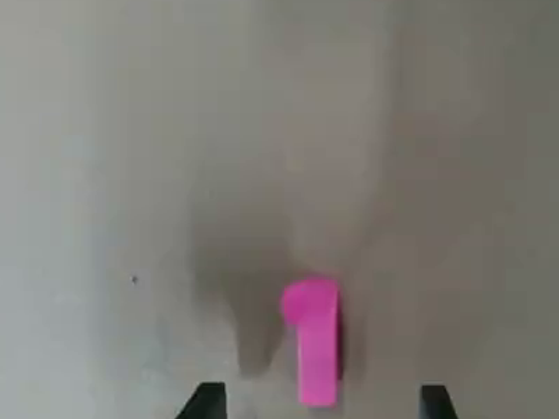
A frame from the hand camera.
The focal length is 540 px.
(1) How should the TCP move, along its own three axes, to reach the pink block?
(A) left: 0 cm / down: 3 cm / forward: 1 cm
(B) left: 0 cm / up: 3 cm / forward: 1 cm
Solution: B
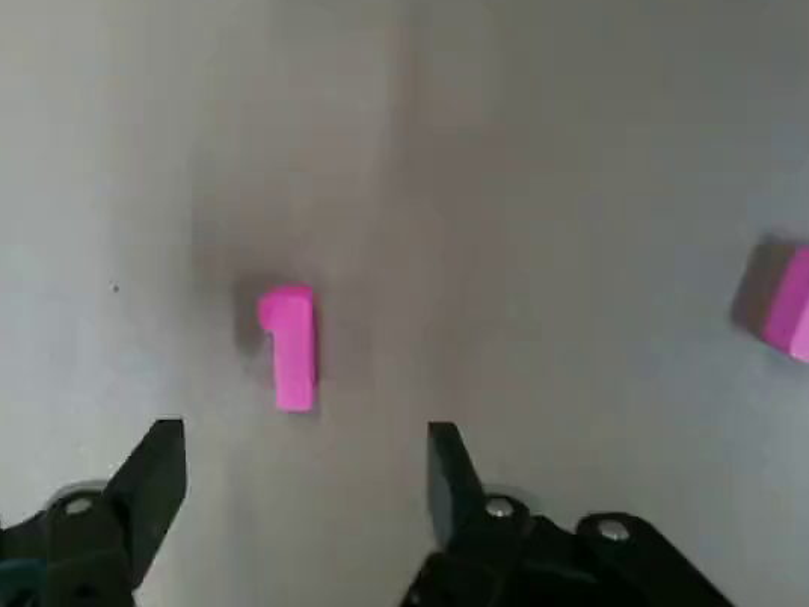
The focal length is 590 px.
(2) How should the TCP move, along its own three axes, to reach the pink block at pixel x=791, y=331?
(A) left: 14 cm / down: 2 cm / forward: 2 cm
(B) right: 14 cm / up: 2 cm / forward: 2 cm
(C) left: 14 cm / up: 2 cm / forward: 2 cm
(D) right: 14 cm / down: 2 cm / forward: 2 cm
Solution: B
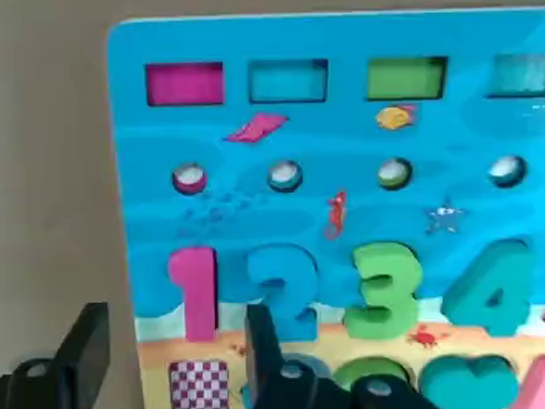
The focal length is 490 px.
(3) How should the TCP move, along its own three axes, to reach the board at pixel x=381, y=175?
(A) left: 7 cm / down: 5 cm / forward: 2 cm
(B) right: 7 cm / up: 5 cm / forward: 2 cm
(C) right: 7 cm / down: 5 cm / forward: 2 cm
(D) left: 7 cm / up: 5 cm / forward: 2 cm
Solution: B
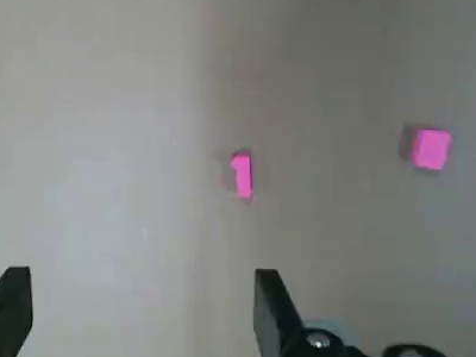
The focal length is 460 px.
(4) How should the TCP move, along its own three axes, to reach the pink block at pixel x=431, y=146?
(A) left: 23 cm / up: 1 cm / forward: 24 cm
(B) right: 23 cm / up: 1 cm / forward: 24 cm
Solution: B
